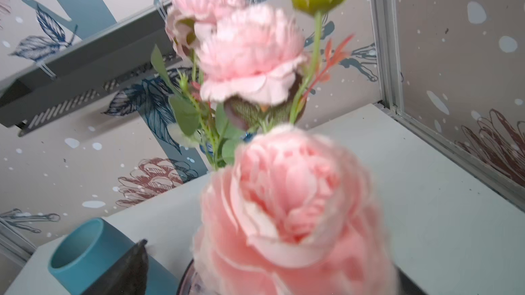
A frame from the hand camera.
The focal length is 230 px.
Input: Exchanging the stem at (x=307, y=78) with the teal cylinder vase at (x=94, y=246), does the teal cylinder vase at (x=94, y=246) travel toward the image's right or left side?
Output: right
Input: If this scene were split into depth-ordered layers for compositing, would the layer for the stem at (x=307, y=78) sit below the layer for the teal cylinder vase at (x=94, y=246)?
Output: no
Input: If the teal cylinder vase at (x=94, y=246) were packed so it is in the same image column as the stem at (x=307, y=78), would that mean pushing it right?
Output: yes
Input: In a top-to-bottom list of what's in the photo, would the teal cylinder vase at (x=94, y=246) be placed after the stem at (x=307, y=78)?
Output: yes
